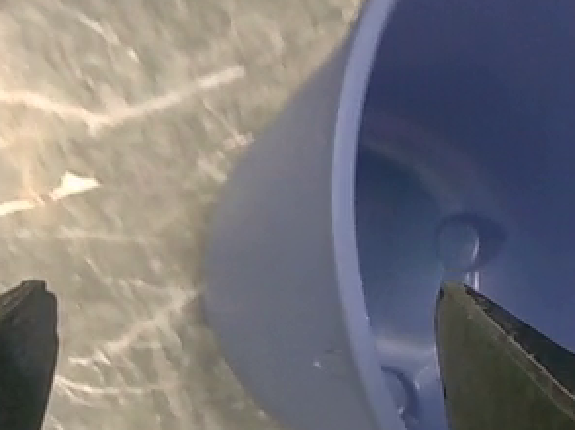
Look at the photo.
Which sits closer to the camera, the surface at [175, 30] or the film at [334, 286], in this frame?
Can't see any film
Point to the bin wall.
[296, 268]
